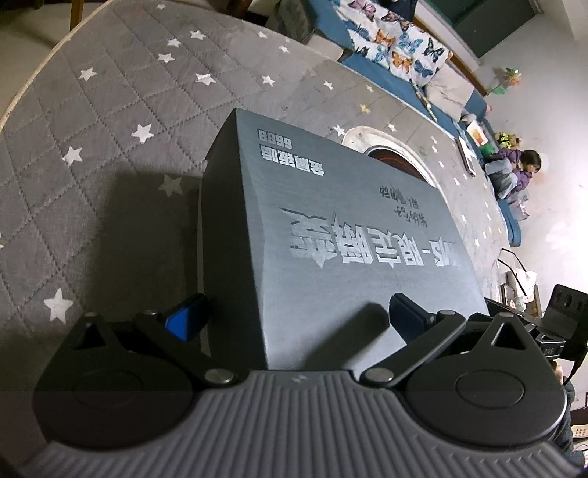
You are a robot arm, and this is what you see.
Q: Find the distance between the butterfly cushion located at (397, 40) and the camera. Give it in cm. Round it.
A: Approximately 158 centimeters.
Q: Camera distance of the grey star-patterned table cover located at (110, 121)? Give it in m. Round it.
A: The grey star-patterned table cover located at (110, 121) sits about 0.21 meters away.
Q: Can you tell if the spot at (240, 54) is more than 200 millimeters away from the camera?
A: Yep.
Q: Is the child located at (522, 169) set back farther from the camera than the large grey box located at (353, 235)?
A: Yep.
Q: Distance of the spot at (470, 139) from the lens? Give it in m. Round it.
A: Approximately 2.28 meters.
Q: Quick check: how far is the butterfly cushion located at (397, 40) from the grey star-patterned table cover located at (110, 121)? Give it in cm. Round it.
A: I'd say 209 centimeters.
